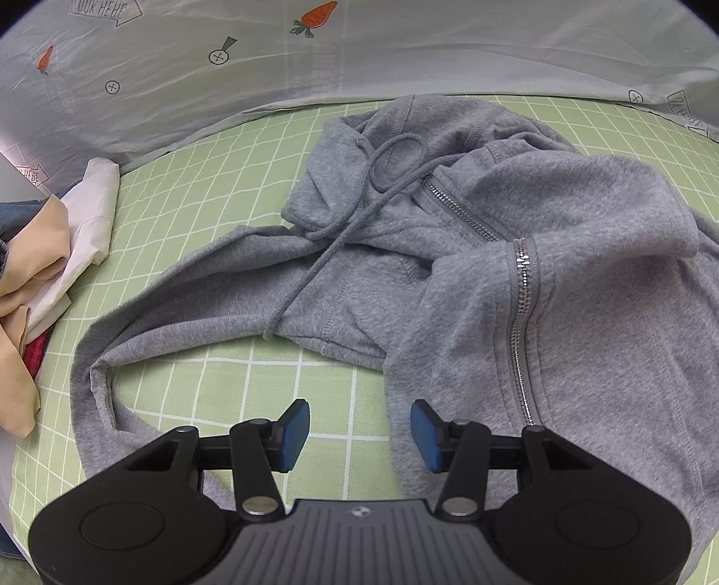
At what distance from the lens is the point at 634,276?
14.6cm

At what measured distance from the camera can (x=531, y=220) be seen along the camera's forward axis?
183 millimetres

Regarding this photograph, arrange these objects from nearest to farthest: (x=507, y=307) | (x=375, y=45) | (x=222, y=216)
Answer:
(x=507, y=307) → (x=222, y=216) → (x=375, y=45)

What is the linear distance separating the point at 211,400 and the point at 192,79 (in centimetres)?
44.4

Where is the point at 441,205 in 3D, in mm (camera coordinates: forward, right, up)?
(226, 56, 61)

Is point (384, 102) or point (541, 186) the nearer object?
point (541, 186)

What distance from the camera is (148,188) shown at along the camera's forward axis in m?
0.413

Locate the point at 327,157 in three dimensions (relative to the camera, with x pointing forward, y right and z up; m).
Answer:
(0.263, -0.026, 0.112)

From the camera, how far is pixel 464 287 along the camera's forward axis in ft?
0.486

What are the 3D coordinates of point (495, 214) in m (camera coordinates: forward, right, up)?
(0.198, 0.085, 0.051)

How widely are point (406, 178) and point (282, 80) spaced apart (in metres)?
0.313

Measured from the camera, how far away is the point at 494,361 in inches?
5.96

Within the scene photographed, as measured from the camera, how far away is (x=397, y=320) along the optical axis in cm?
19.3

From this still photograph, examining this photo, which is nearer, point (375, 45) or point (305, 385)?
point (305, 385)

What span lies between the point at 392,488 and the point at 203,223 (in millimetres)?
304

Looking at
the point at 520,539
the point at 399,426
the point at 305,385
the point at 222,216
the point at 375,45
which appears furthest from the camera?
the point at 375,45

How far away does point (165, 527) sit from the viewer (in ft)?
0.143

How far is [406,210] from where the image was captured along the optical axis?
8.85 inches

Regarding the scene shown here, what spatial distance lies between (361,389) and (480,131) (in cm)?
22.1

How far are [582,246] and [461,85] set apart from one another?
351mm

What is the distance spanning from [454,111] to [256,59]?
0.294 meters

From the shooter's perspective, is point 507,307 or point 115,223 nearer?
point 507,307

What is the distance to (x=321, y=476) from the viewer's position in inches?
6.99
